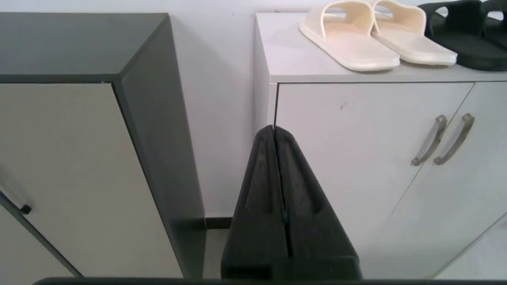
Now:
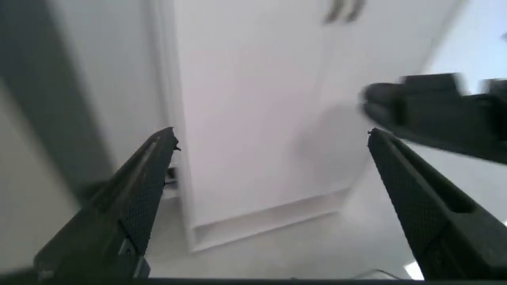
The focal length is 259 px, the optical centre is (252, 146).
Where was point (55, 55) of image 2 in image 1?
[182, 129]
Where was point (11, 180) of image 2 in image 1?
[144, 232]
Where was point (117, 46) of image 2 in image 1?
[225, 119]
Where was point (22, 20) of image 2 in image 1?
[170, 115]
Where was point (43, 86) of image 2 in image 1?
[174, 161]
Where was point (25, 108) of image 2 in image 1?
[164, 185]
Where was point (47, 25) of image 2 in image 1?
[181, 108]
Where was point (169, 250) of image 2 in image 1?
out of view
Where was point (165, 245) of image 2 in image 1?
out of view
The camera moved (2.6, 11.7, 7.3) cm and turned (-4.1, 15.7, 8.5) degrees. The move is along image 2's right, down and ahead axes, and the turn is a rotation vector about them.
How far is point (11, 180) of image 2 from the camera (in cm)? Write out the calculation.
Match in image 1: (144, 232)
Lens distortion: small
Corrected for the turn = (144, 232) rotated by (4.1, -15.7, -8.5) degrees = (68, 247)
Parallax in y = 247 - 180 = 67 px
Pixels from centre = 247 - 146 = 101 px
Depth = (focal length * move down - pixels from centre * move ahead) / parallax = (259 * 11.7 - 101 * 7.3) / 67 = (3030.3 - 737.3) / 67 = 2293 / 67 = 34.2 cm
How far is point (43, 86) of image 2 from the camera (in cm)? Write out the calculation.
Match in image 1: (174, 161)
Lens distortion: small
Corrected for the turn = (174, 161) rotated by (4.1, -15.7, -8.5) degrees = (90, 162)
Parallax in y = 162 - 86 = 76 px
Pixels from centre = 162 - 146 = 16 px
Depth = (focal length * move down - pixels from centre * move ahead) / parallax = (259 * 11.7 - 16 * 7.3) / 76 = (3030.3 - 116.8) / 76 = 2913.5 / 76 = 38.3 cm
